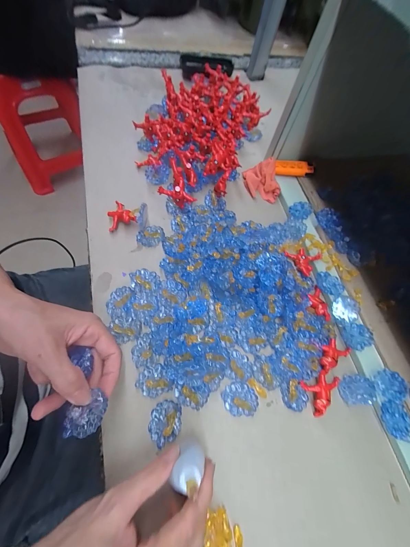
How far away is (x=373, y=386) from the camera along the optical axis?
10.49 inches

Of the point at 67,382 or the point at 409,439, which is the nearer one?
the point at 67,382

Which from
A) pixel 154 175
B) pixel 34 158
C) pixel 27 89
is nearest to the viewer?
pixel 154 175

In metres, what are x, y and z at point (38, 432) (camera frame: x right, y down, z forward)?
(-0.221, 0.211, 0.318)

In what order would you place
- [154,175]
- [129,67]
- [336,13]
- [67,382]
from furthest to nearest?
[129,67] > [154,175] > [336,13] > [67,382]

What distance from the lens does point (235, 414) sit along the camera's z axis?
24.9 centimetres

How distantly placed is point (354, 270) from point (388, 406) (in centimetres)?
16.0

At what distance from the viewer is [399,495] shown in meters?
0.24

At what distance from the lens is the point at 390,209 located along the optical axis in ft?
1.18

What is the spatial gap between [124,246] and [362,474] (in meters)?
0.37

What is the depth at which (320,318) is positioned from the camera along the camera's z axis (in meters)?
0.30

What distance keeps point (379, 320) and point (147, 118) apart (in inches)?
16.77

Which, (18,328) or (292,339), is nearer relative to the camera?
(18,328)

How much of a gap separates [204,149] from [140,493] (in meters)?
0.41

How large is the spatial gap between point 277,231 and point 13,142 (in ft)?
4.03

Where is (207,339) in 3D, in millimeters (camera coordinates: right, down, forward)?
(2, 70, 252)

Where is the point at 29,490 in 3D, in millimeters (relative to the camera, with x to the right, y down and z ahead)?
(-217, 268, 296)

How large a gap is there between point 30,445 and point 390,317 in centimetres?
49.0

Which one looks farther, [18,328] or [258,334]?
[258,334]

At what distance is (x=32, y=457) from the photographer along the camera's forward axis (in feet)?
1.01

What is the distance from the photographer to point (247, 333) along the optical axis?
0.29 metres

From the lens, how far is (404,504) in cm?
23.4

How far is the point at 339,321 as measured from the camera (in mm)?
298
